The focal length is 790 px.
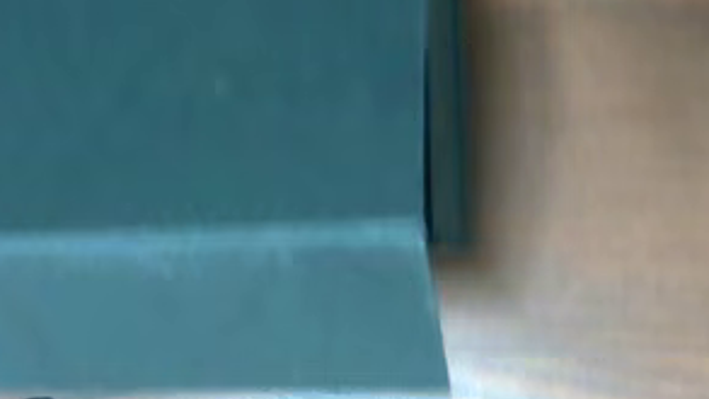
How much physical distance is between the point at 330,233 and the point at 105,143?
0.087m

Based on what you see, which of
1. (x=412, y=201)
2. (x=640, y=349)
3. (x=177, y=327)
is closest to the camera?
(x=412, y=201)

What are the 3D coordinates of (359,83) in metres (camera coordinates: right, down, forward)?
(0.002, -0.039, 0.264)

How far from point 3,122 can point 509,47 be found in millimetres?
203

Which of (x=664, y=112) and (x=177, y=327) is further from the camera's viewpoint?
(x=664, y=112)

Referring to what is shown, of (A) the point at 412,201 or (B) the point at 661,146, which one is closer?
(A) the point at 412,201

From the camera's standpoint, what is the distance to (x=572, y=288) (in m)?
0.327

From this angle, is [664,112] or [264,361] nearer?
[264,361]

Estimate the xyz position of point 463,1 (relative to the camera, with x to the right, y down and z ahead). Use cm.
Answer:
(5.0, -9.0, 34.9)

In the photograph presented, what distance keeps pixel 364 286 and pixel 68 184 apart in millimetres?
108

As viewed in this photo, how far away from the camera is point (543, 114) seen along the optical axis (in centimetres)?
33.6

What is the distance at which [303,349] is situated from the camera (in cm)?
28.2

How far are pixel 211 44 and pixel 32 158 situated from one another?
0.242 feet

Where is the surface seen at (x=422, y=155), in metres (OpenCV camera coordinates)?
(0.023, -0.014, 0.255)

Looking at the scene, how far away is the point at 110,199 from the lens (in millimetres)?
275

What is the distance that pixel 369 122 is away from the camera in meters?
0.261

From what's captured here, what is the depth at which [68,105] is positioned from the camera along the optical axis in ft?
0.946

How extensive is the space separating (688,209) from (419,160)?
0.444 feet

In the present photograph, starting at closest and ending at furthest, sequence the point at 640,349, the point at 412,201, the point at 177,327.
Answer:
the point at 412,201 < the point at 177,327 < the point at 640,349

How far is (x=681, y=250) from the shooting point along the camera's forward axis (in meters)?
0.317

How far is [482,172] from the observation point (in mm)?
340

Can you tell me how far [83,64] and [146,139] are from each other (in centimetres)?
3.9

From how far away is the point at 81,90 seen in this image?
0.289 metres
